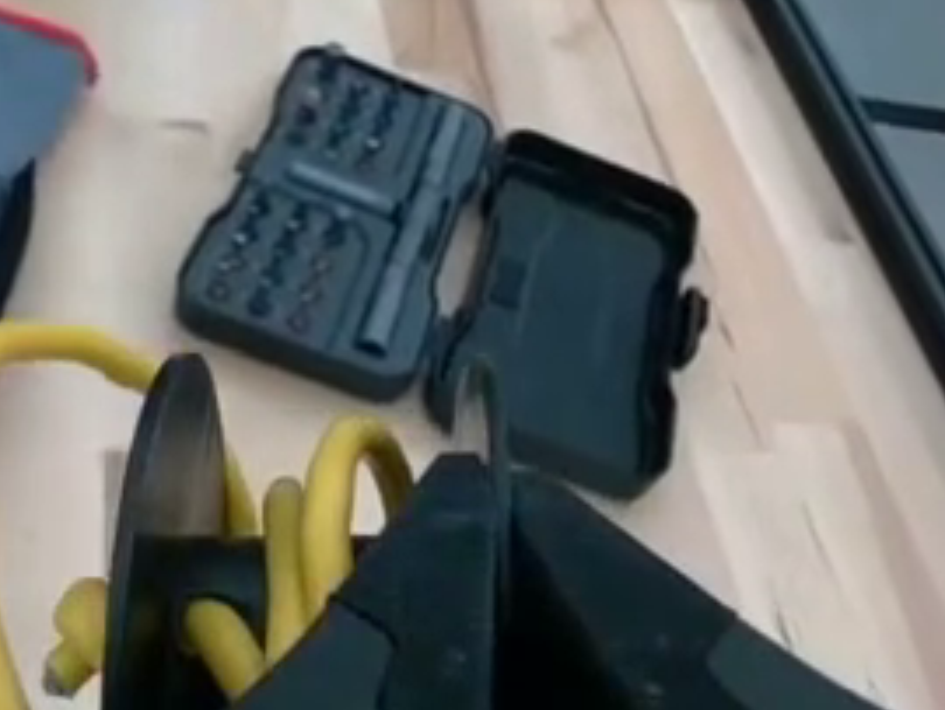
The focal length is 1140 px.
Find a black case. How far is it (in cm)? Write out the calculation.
Position in the image: (582, 316)
Opposite edges: (473, 282), (692, 354)
Size in pixels = √((692 − 473)² + (354 − 282)²) = 231 px
Actual size ≈ 8.9 cm
Depth = focal length × actual size / size in pixels = 1140 × 8.9 / 231 = 43.9 cm
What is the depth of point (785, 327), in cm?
49.4
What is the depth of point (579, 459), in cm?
40.1
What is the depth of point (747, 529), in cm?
41.9
